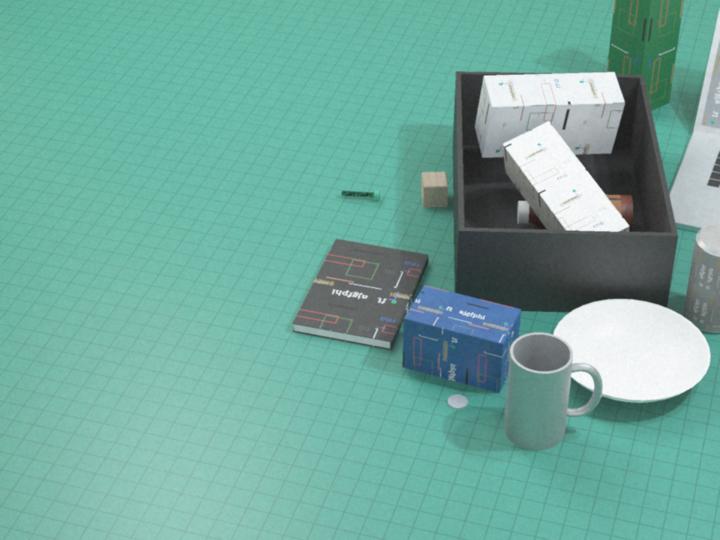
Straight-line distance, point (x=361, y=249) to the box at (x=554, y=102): 1.0 feet.
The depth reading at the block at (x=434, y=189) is 6.7 feet.
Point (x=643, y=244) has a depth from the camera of 6.0 feet.
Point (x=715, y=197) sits 6.8 feet from the camera.
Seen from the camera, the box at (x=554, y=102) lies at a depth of 6.5 feet.
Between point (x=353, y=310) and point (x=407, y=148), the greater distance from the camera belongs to point (x=407, y=148).
